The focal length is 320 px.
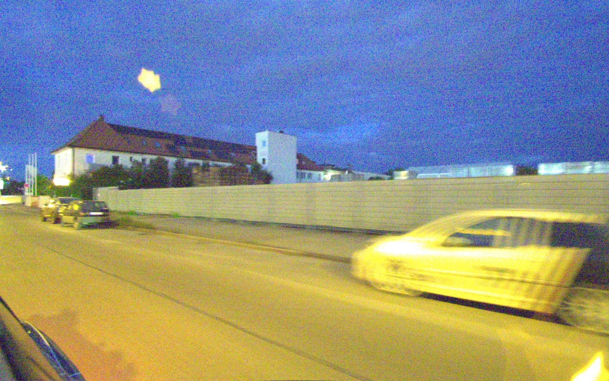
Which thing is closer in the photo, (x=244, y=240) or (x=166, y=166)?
(x=244, y=240)

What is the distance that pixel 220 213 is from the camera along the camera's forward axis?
1876 cm

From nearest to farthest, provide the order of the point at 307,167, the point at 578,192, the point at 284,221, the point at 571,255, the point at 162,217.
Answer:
the point at 571,255 → the point at 578,192 → the point at 284,221 → the point at 162,217 → the point at 307,167

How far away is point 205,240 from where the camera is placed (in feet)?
38.9

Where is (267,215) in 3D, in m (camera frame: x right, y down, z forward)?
(-1.67, 1.29, 16.22)

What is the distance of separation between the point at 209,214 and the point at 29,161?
144 feet

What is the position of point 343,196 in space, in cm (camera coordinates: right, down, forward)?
(184, 30, 1325)

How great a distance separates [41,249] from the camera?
9.63 m

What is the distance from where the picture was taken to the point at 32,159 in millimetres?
44867

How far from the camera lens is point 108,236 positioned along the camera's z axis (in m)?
13.9

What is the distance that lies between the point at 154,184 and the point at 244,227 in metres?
33.7

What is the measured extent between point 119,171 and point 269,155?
88.3ft

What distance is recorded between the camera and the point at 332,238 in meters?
11.7

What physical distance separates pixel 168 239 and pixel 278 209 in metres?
5.23

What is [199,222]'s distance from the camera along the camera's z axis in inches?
763

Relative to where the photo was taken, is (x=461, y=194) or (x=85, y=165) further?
(x=85, y=165)

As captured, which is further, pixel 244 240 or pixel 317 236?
pixel 317 236

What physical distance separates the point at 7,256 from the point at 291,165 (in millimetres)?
58139

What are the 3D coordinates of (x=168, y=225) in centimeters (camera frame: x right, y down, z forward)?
(-728, 194, 1752)

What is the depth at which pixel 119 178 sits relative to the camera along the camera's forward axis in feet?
136

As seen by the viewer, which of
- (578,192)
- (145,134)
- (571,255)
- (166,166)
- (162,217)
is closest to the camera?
(571,255)

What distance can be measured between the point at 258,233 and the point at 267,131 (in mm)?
49698

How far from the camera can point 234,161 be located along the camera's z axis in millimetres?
58841
